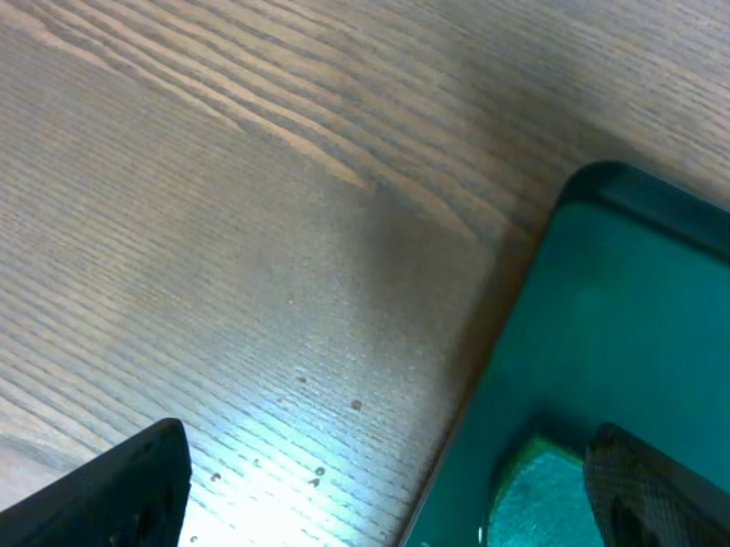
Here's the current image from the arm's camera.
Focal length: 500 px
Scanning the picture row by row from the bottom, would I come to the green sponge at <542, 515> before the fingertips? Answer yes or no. yes
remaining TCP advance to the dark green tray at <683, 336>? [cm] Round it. 14 centimetres
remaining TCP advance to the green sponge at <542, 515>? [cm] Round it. 7 centimetres
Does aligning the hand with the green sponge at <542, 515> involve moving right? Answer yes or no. yes
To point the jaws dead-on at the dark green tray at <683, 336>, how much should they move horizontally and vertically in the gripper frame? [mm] 151 millimetres right / 66 millimetres down
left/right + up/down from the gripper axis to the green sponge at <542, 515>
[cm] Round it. 7 centimetres right / 11 centimetres down
